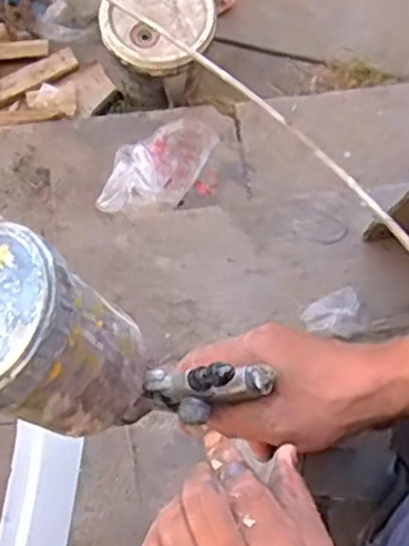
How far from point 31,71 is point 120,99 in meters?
0.246

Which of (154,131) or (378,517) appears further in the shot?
(154,131)

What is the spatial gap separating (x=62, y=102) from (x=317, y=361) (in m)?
1.523

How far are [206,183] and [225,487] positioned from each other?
1.316m

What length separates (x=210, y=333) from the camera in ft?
4.803

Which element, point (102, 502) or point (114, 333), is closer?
point (114, 333)

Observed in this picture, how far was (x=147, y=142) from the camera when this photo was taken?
1.677m

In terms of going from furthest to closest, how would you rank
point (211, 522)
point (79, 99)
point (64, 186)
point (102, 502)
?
1. point (79, 99)
2. point (64, 186)
3. point (102, 502)
4. point (211, 522)

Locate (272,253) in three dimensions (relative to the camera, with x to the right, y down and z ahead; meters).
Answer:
(0.137, -0.040, 1.498)

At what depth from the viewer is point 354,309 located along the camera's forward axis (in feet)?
4.747

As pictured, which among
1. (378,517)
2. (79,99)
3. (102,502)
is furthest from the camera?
(79,99)

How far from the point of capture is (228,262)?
58.79 inches

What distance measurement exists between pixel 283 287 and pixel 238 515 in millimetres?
1126

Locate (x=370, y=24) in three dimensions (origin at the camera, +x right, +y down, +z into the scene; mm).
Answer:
(428, -642, 1909)

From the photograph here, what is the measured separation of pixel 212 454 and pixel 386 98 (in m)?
1.539

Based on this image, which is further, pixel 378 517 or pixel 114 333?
pixel 378 517

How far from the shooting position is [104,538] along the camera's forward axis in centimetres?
134.0

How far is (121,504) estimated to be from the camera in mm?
1351

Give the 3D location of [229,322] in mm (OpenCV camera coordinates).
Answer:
(50, 100, 1476)

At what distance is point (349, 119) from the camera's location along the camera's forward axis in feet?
5.791

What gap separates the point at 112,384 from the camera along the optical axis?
0.410 meters

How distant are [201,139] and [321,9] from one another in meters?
0.521

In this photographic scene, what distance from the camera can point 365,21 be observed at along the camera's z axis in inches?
75.08
